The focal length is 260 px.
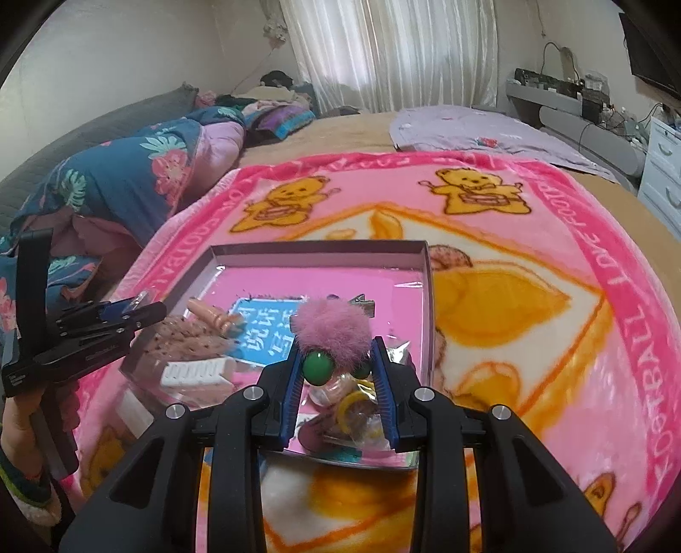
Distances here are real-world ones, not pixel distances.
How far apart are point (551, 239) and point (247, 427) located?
412 mm

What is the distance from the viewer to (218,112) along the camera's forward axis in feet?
2.803

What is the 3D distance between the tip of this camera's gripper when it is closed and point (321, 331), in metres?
0.027

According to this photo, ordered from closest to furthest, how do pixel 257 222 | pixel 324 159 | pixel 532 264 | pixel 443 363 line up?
pixel 443 363 < pixel 532 264 < pixel 257 222 < pixel 324 159

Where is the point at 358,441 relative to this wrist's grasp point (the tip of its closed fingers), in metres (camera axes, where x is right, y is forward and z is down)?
(0.012, 0.021, 0.072)

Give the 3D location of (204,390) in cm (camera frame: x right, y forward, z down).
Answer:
(-11.5, 18.9, 9.6)

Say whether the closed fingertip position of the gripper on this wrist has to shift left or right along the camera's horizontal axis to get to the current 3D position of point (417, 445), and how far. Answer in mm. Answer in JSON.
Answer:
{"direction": "right", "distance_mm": 22}

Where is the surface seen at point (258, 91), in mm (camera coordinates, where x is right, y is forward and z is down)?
(-713, 1820, -1691)

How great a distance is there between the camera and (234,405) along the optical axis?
0.068m

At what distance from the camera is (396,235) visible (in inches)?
13.90

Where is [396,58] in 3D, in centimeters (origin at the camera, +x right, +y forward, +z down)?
(54.9, 175.1, -207.1)

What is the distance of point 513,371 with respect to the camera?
0.177 meters

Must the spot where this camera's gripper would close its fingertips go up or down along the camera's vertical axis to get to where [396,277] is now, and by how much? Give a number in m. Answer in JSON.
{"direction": "up", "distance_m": 0.038}

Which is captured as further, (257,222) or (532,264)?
(257,222)

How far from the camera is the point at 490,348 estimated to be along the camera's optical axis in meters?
0.200

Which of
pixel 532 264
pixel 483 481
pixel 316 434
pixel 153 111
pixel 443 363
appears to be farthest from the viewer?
pixel 153 111

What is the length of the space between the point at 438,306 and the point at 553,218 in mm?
295

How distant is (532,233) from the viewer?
11.81 inches

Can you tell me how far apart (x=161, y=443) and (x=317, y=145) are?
100.2cm

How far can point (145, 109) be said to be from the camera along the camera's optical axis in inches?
43.58

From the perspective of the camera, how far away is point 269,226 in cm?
43.8

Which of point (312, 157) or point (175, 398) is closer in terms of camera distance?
point (175, 398)

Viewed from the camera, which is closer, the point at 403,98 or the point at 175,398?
the point at 175,398

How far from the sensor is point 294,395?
8.3 cm

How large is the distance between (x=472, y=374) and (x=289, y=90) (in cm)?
253.5

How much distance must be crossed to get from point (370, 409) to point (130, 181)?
602 mm

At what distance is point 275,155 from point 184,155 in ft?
1.458
